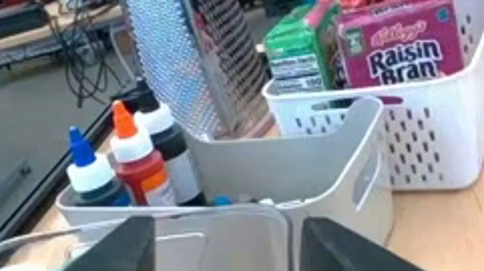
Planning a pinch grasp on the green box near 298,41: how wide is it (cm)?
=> 5.0 centimetres
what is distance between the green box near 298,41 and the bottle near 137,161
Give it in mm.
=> 140 millimetres
